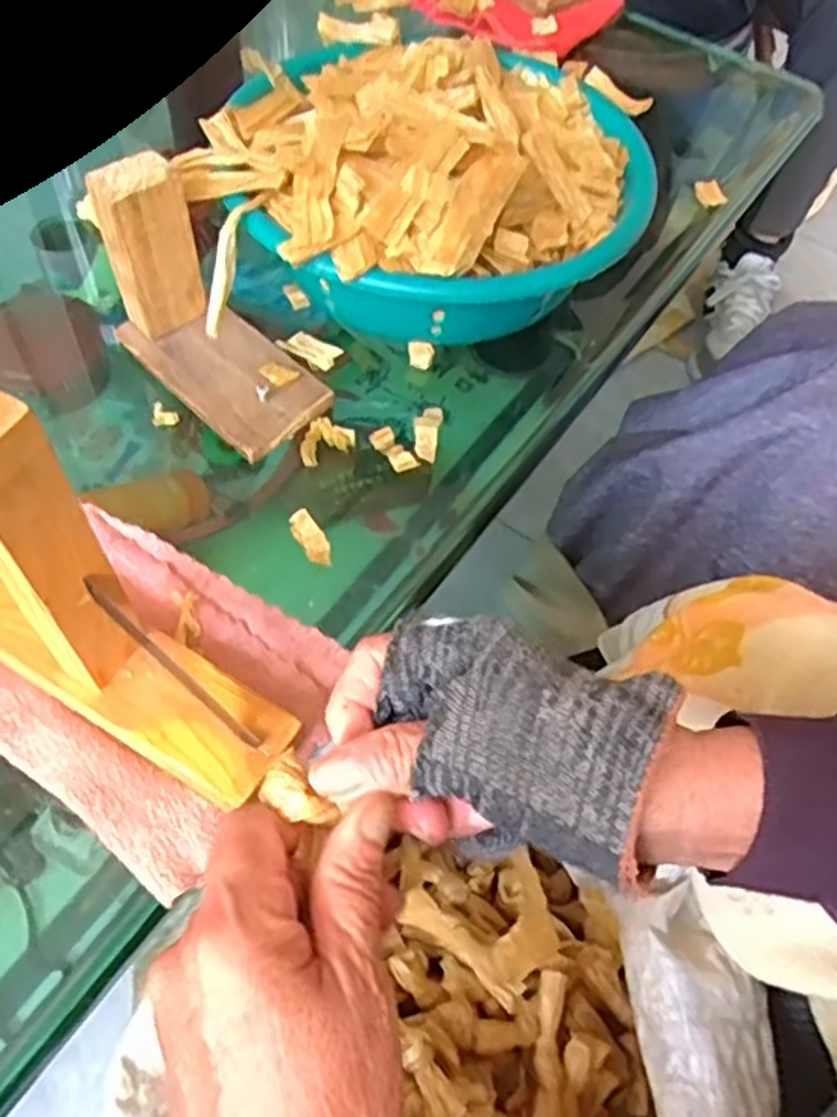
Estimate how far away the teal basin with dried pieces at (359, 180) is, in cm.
52.5
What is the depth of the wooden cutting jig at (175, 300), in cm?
46.5
